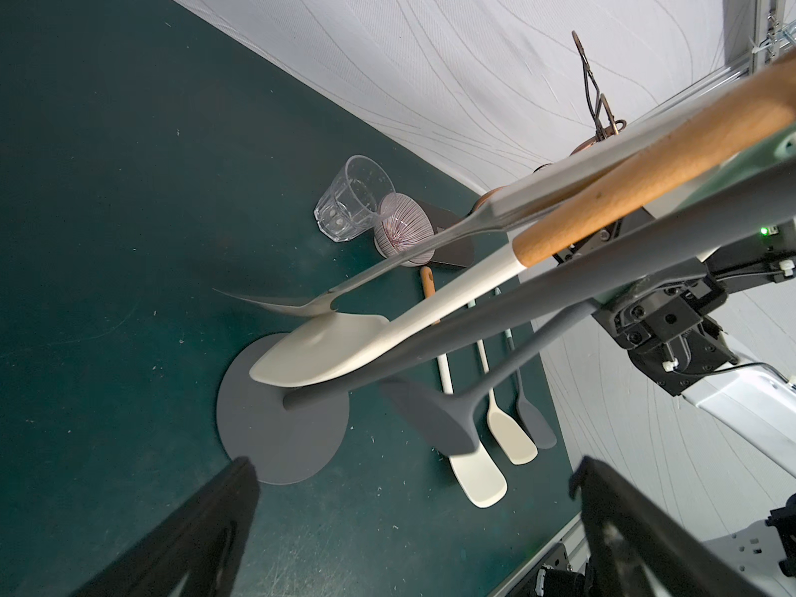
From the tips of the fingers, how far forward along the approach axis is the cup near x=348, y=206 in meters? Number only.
0.350
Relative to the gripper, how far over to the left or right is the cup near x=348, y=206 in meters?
left 0.085
